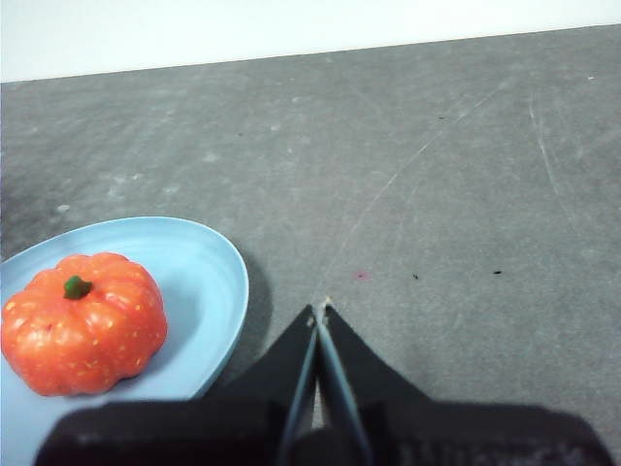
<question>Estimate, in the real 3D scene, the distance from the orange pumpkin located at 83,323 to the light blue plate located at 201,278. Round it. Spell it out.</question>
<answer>ten centimetres</answer>
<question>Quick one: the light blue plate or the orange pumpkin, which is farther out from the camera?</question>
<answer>the light blue plate</answer>
